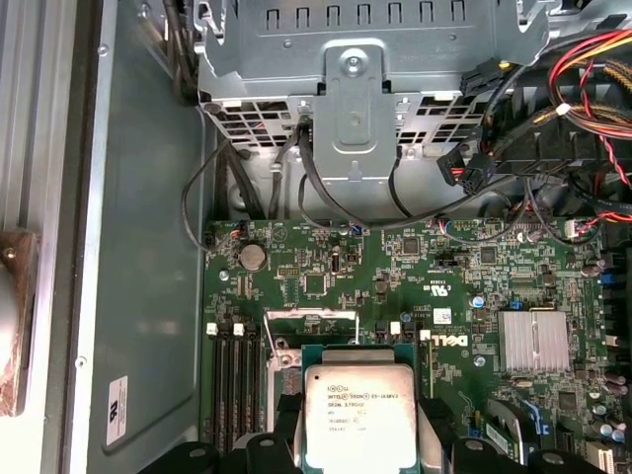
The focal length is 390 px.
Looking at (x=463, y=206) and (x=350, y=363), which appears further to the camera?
(x=463, y=206)

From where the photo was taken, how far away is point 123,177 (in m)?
0.20

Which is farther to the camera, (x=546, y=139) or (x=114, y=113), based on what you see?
(x=546, y=139)

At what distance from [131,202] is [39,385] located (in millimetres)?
239

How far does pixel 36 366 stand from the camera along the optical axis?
33.8 cm

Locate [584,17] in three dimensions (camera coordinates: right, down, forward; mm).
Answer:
(144, -121, 208)

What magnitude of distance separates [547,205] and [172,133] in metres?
0.28

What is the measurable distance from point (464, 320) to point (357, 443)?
179mm

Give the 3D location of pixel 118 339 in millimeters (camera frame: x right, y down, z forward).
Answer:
(-101, 49, 198)

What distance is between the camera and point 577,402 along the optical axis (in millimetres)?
282

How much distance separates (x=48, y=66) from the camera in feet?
1.19

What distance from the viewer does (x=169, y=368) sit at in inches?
10.06

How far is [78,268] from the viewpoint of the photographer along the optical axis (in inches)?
6.46

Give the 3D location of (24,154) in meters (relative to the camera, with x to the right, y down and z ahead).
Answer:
(-0.273, -0.082, 0.361)

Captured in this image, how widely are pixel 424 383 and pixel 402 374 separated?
0.526 feet

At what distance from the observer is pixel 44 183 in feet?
1.16

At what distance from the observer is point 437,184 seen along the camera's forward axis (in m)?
0.32

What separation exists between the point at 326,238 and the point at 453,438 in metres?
0.21

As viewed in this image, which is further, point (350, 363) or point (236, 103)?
point (236, 103)

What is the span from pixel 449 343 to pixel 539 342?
63mm

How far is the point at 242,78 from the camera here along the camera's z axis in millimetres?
240

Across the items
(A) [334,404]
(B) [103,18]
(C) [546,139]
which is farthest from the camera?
(C) [546,139]

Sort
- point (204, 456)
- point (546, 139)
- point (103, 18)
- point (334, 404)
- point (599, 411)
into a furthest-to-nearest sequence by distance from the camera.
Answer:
1. point (599, 411)
2. point (546, 139)
3. point (103, 18)
4. point (334, 404)
5. point (204, 456)
